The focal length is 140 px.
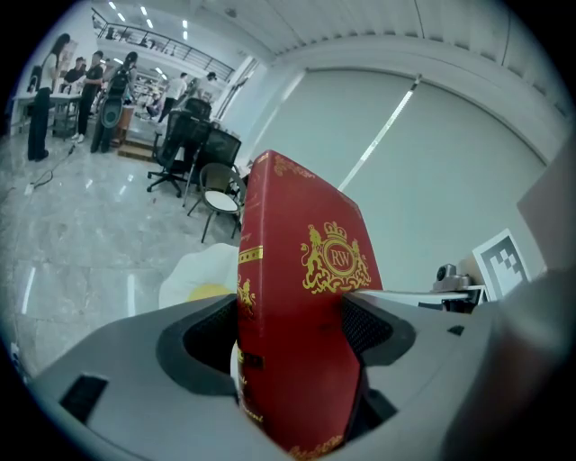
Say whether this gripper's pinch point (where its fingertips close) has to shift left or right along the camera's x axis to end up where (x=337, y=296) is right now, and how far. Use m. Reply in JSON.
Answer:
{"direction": "right", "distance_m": 0.025}

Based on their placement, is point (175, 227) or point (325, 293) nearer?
point (325, 293)

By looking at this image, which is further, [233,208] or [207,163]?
[207,163]

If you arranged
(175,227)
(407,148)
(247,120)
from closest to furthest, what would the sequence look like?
(407,148) → (175,227) → (247,120)

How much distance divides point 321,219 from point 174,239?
4.737 feet

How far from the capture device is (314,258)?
91mm

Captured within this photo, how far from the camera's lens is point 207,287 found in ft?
2.41

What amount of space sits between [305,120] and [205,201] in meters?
1.44

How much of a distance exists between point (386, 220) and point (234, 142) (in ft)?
6.29

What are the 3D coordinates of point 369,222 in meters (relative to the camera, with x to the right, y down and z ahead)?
(0.579, -0.045, 0.927)

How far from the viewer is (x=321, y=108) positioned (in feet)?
4.06

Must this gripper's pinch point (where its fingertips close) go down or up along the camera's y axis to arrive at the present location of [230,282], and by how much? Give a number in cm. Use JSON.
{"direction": "down", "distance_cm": 31.0}

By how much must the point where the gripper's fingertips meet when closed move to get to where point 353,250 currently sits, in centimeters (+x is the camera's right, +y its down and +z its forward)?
(4.8, -3.4, 0.5)

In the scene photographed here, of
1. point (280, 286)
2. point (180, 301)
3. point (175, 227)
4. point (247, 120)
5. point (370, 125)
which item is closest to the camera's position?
point (280, 286)

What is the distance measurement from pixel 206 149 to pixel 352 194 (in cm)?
169.9

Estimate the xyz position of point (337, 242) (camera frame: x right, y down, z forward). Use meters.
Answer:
(0.038, 0.011, 0.108)

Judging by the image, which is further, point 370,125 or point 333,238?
point 370,125

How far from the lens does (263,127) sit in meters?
1.88

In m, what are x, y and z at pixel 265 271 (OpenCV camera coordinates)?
(-0.014, 0.022, 0.069)

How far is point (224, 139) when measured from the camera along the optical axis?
1448mm

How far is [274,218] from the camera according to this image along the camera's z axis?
0.09 meters

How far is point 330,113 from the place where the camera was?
1166 millimetres

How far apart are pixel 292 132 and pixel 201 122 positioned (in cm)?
106.1

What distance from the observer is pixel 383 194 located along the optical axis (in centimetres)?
86.6

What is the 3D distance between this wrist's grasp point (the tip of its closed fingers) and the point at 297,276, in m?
0.04

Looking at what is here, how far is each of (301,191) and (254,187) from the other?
36 millimetres

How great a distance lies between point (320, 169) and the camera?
1.22 m
